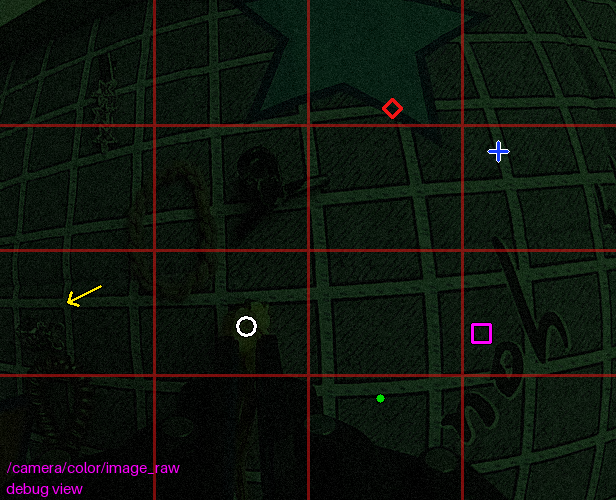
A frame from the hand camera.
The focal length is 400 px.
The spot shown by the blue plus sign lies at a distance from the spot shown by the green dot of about 11.6 cm.
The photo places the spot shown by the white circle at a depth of 12.7 cm.
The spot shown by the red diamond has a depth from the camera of 16.8 cm.
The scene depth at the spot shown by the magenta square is 14.8 cm.
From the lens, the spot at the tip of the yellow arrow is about 17.4 cm away.
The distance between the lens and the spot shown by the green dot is 14.9 cm.
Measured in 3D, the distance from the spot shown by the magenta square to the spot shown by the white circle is 9.3 cm.
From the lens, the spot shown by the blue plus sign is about 15.8 cm away.
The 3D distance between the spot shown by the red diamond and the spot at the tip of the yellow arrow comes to 18.4 cm.
